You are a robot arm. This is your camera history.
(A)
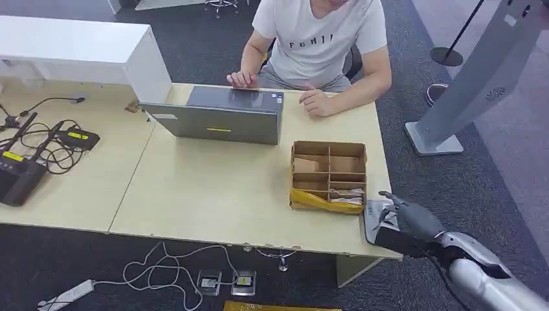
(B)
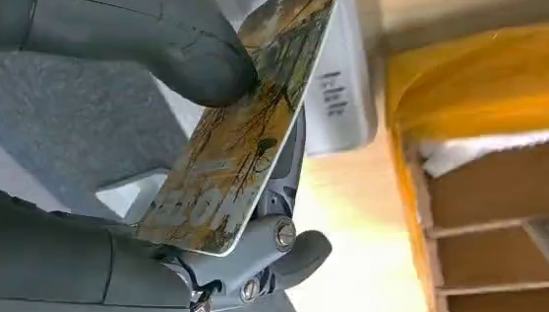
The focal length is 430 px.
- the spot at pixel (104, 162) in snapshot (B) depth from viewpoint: 1.411 meters.
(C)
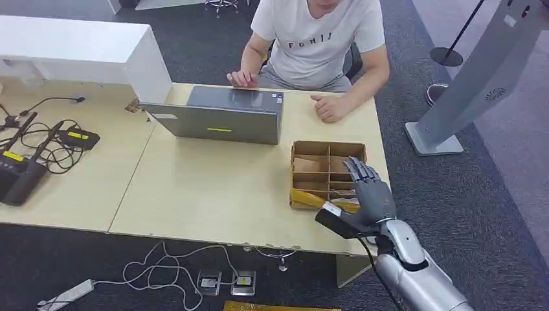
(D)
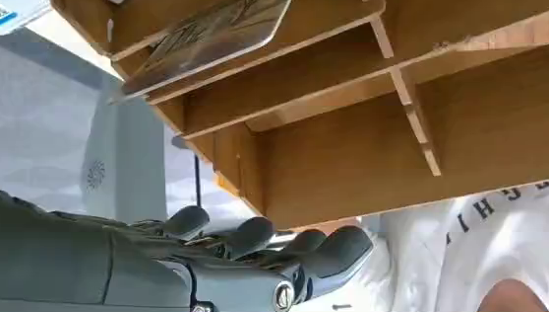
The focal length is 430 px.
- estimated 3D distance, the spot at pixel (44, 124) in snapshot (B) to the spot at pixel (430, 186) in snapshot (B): 1.373 meters.
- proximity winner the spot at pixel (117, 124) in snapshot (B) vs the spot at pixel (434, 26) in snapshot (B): The spot at pixel (434, 26) in snapshot (B).
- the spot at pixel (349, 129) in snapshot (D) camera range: 0.240 meters.
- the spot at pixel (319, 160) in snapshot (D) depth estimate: 0.243 meters.
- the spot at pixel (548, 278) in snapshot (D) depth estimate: 0.689 meters.
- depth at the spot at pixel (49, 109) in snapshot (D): 1.935 meters.
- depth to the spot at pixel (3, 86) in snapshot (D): 1.688 meters.
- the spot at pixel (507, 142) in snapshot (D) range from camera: 0.205 meters.
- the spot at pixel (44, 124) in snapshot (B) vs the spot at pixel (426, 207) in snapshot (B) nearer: The spot at pixel (426, 207) in snapshot (B).
